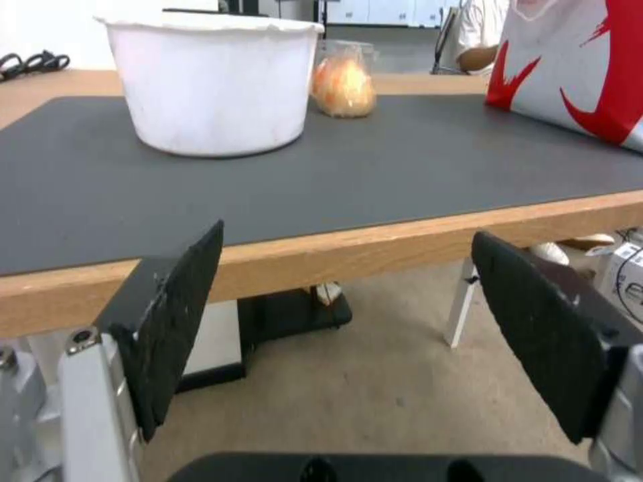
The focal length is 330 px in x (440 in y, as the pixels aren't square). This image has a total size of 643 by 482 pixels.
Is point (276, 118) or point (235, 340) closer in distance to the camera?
point (276, 118)

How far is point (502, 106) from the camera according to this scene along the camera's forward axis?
0.584m

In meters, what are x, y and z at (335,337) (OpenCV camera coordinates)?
(0.061, 0.285, 1.297)

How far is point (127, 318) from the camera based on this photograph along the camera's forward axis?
8.0cm

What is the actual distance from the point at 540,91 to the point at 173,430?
1106 millimetres

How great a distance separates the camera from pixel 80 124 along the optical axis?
38.0 centimetres

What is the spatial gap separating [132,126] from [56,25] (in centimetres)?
47.1

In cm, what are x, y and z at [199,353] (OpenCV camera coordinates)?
(-40.0, 27.8, 107.2)

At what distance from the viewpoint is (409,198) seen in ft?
0.934

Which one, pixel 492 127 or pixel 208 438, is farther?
pixel 208 438

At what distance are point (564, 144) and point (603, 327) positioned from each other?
447mm

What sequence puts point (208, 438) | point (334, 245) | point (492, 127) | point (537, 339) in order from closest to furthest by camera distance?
point (537, 339) → point (334, 245) → point (492, 127) → point (208, 438)

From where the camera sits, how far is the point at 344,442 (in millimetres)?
952

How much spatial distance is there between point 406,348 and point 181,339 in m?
1.260

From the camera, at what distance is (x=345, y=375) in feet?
3.813

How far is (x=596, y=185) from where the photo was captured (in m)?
0.329

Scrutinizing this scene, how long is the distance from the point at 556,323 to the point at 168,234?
21.5 cm

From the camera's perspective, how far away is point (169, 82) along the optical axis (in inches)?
10.96

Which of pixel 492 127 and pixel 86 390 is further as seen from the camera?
pixel 492 127

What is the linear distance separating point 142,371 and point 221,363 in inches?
43.62

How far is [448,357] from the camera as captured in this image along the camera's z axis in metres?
1.239

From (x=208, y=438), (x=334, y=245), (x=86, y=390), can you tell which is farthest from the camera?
(x=208, y=438)

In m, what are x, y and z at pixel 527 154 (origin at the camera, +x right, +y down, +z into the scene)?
(0.252, -0.080, 0.392)
